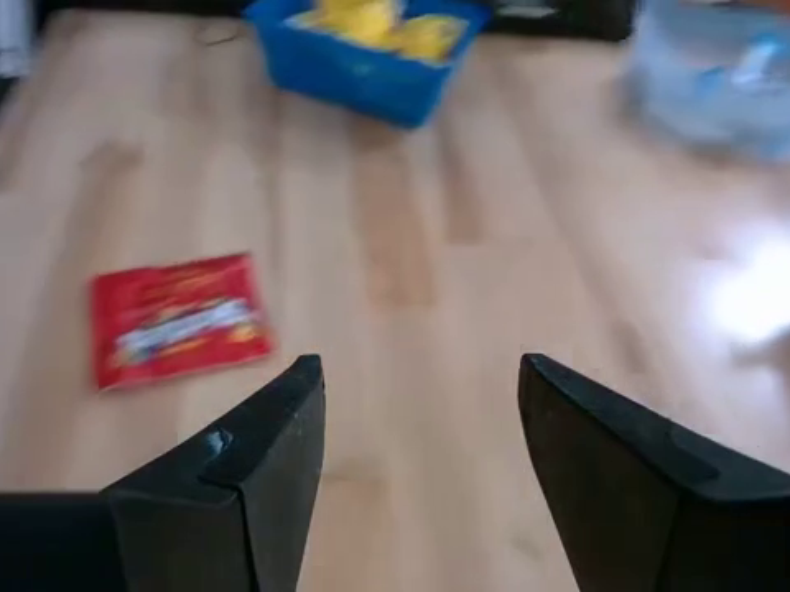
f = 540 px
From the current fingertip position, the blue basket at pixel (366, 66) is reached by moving 2.5 cm left, 7.2 cm up and 31.0 cm forward.
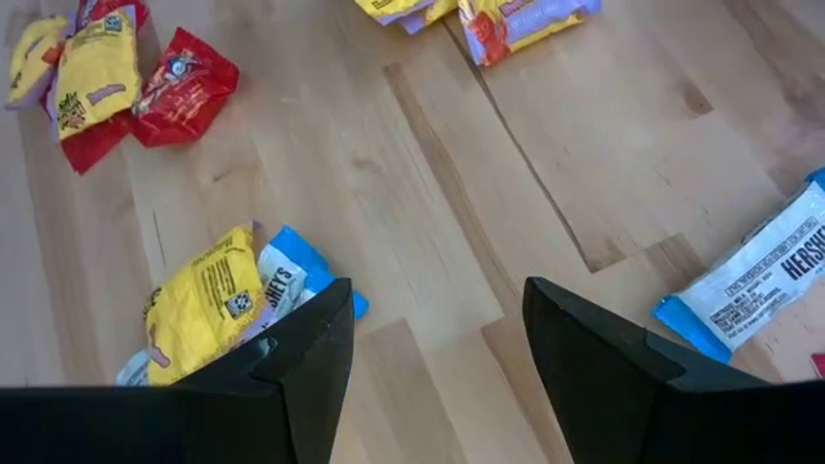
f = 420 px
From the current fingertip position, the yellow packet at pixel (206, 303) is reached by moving 10.8 cm left, 4.7 cm down and 7.8 cm forward.
